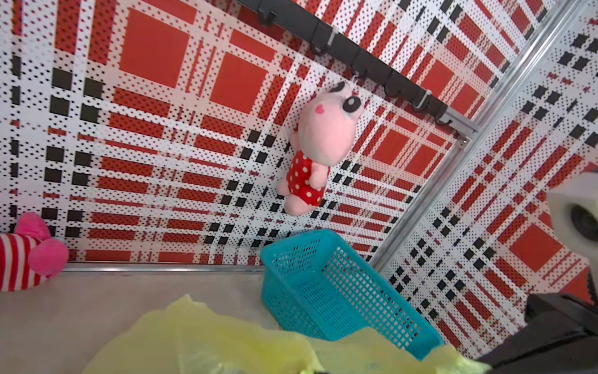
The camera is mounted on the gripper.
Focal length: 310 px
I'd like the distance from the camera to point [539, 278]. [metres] The depth is 0.593 m.
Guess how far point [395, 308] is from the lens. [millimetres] About 655 mm from the camera.
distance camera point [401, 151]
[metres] Maybe 0.700 m.
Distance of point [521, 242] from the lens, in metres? 0.631 m, roughly.
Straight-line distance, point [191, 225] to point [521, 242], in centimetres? About 68.5 cm apart.
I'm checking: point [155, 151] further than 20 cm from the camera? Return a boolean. true
